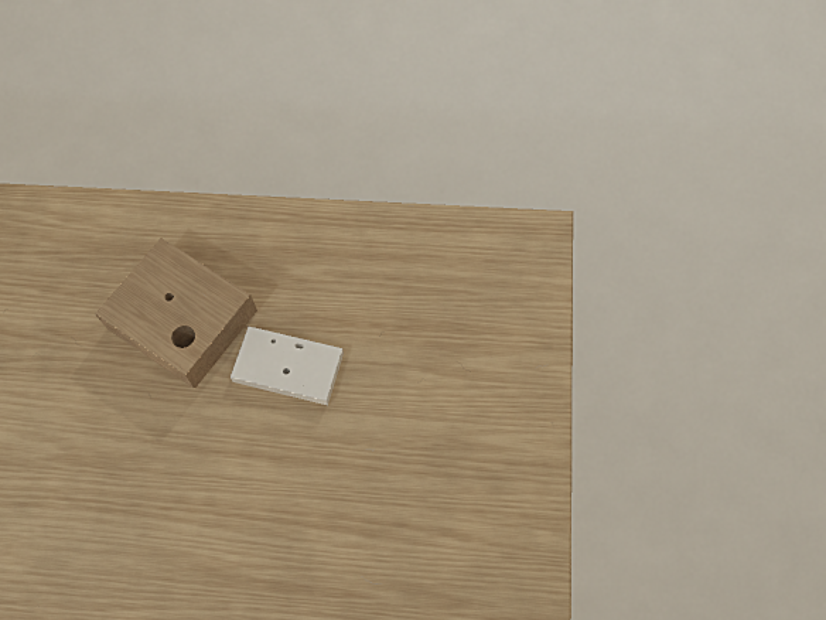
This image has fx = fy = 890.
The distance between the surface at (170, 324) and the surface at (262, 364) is 9.7 centimeters.
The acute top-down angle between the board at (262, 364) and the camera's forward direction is 74 degrees.
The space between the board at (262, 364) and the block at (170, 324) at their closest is 0.9 centimeters.
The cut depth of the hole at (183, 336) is 3.3 centimeters.
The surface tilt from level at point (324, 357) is 0 degrees.
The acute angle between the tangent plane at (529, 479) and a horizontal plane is 0 degrees.
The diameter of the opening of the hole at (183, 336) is 2.4 centimeters.
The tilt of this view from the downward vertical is 25 degrees.
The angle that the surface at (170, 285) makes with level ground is 1 degree.
